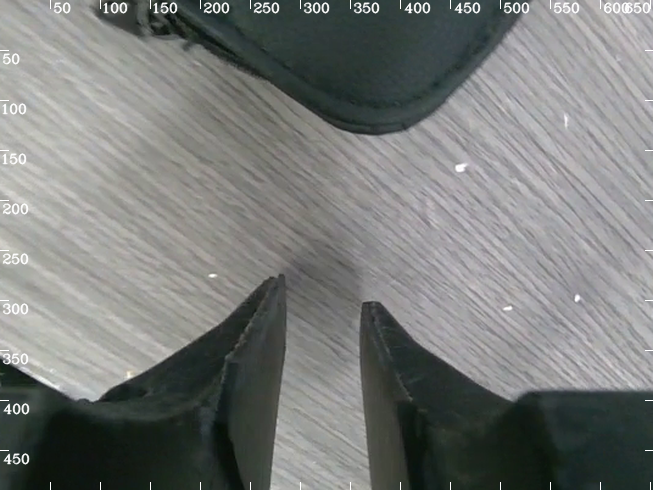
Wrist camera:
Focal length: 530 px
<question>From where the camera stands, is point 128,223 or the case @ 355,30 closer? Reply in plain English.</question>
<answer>The case @ 355,30 sits closer.</answer>
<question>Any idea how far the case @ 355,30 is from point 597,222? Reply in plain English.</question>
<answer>0.098 m</answer>
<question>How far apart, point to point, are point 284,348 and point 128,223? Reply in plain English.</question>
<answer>About 0.056 m, straight-line.</answer>
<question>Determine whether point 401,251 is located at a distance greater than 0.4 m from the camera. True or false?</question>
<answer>false</answer>
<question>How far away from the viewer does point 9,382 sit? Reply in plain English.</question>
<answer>It's 0.154 m away.</answer>
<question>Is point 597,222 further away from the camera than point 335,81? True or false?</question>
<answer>true</answer>
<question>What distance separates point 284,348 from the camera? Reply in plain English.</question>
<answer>0.155 m from the camera.</answer>
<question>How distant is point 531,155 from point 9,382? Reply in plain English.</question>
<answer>Estimated: 0.168 m.</answer>
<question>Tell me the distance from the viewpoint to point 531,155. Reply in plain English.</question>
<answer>That's 0.154 m.</answer>
